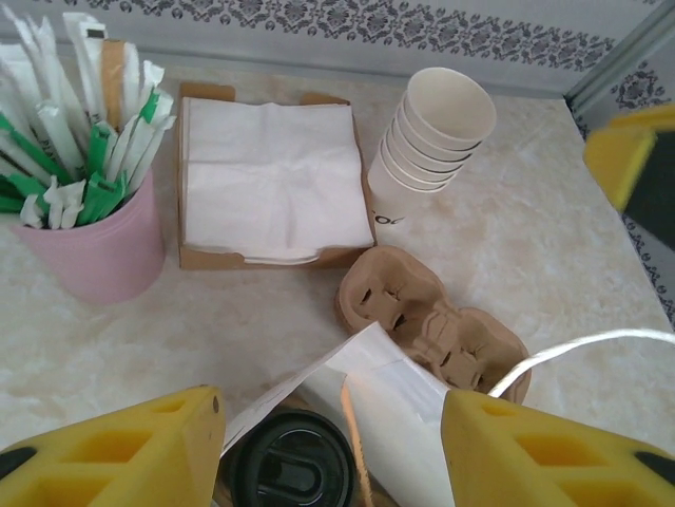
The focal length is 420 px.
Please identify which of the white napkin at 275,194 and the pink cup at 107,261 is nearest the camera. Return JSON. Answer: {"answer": "pink cup"}
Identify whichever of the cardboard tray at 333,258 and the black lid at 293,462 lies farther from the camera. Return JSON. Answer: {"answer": "cardboard tray"}
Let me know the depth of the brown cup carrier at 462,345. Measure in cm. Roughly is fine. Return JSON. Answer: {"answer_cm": 46}
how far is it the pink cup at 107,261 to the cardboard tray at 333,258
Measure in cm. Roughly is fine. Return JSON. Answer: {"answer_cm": 22}
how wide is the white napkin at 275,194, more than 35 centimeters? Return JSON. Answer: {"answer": false}
